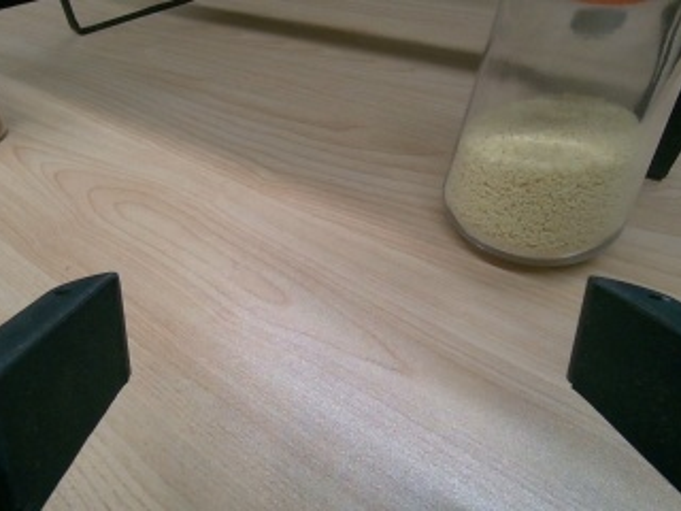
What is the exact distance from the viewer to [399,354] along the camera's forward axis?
5.89 inches

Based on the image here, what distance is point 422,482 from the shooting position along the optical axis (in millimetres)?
119

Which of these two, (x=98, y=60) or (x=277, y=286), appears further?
(x=98, y=60)

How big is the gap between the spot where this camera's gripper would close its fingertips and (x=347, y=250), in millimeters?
75

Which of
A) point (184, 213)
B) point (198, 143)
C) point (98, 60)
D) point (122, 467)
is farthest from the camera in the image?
point (98, 60)

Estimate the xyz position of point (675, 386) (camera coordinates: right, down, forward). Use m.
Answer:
(0.049, 0.019, 0.072)

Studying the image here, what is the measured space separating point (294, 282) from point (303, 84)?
198 millimetres

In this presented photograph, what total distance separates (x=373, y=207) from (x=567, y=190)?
0.258 feet

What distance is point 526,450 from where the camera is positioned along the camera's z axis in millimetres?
127

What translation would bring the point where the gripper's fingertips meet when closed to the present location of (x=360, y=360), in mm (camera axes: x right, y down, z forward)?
(6, 25, 34)

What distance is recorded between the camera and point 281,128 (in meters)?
0.269

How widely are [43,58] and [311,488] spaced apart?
0.398m

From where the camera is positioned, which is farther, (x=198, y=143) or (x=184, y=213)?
(x=198, y=143)

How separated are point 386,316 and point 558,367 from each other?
2.19 inches

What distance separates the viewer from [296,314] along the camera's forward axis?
0.526 ft

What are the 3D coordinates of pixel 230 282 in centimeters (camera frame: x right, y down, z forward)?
(-4.1, 1.0, 17.0)

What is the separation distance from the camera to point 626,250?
19.5 centimetres

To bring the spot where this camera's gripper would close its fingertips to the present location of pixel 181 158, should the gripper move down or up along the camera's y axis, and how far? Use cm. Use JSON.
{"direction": "up", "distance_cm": 6.0}

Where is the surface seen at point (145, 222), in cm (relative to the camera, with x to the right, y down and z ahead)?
(-8.5, -1.4, 19.6)

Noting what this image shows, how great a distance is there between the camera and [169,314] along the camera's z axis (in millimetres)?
157

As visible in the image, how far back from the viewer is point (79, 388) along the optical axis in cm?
6.9

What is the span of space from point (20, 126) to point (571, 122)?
11.44 inches

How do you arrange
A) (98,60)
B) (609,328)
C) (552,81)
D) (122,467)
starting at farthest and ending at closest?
(98,60) > (552,81) > (122,467) > (609,328)

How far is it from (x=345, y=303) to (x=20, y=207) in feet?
0.519

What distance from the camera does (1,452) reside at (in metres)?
0.052

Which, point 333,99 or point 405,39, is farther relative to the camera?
point 405,39

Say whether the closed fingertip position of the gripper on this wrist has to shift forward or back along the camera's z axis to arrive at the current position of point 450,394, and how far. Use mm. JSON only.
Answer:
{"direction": "forward", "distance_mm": 27}
